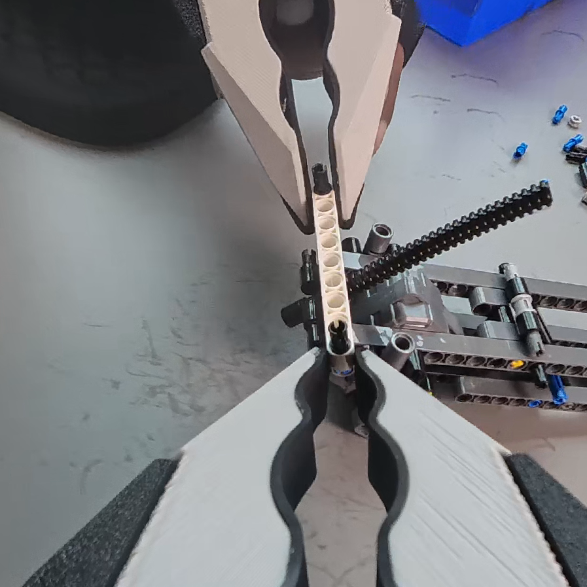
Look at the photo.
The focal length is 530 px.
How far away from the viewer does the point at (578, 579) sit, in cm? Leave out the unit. 6
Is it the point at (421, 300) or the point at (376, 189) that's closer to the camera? point at (421, 300)
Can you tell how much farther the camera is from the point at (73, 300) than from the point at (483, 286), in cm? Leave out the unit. 4
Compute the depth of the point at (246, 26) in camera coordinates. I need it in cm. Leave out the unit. 19
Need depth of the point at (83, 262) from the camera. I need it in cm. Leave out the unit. 25
